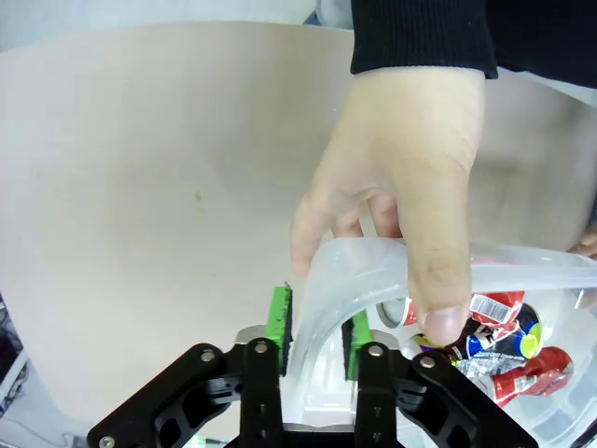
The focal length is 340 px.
depth from camera for point (97, 397)
(Unit: centimeters) Round it.
44 cm

Point (253, 35) vs point (448, 93), which is nearer the lens?
point (448, 93)

Looking at this photo, what's the depth of point (266, 235)? (Unit: centimeters) Round it.
35 cm

what is distance of point (289, 254) to the camera
(Unit: centimeters) Round it.
36 cm

